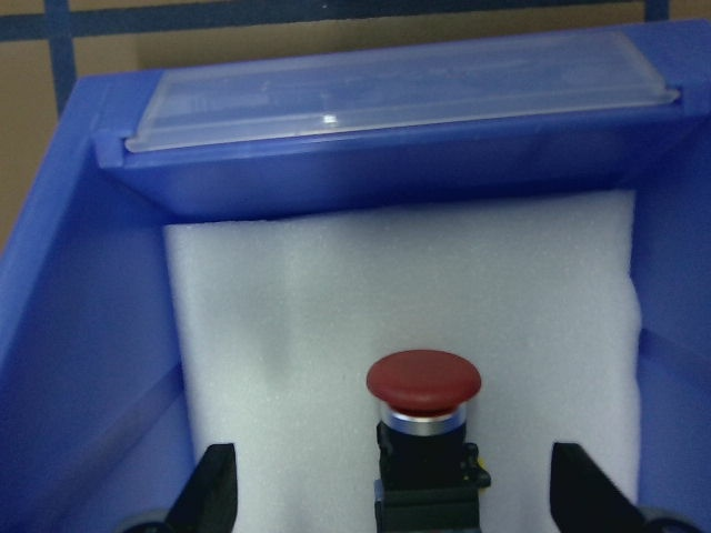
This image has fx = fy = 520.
Input: Is the white foam closer to the image's right edge than to its left edge?
a. no
b. yes
Output: b
Input: To keep a napkin apart from the white foam, which side of the photo, right or left, should it be placed on?
a. right
b. left
Output: b
